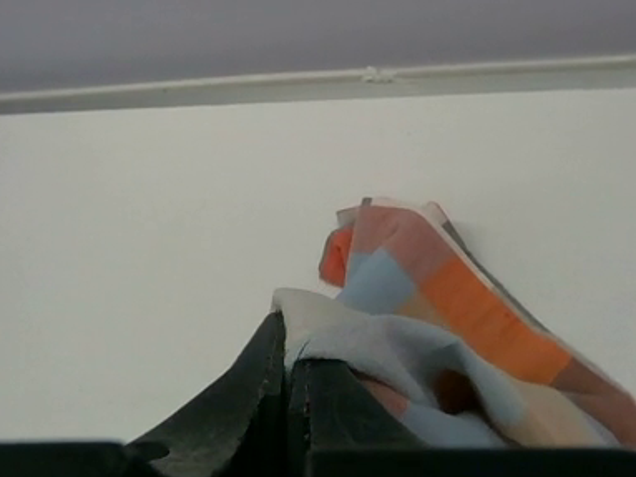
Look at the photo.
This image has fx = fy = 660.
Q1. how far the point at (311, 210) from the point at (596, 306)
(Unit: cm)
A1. 21.5 centimetres.

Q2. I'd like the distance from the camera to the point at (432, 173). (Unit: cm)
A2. 48.6 centimetres.

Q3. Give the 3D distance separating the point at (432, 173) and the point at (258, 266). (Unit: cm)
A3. 14.8 centimetres.

